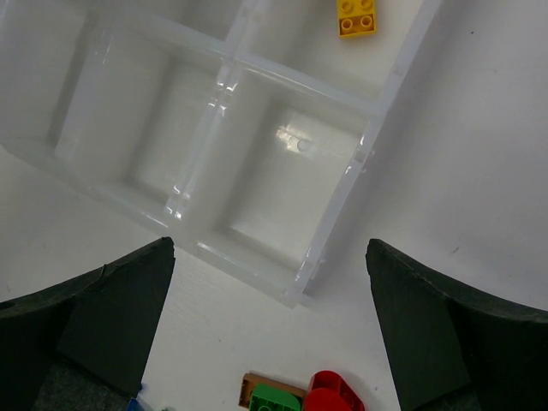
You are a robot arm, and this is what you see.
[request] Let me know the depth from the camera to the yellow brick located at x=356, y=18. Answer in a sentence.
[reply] The yellow brick located at x=356, y=18 appears at a camera distance of 11.4 in.
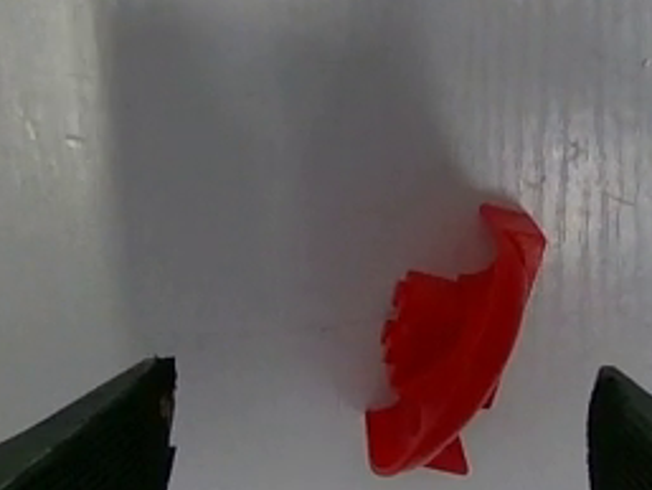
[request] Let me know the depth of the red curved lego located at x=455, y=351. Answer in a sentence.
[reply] The red curved lego located at x=455, y=351 appears at a camera distance of 6.9 in.
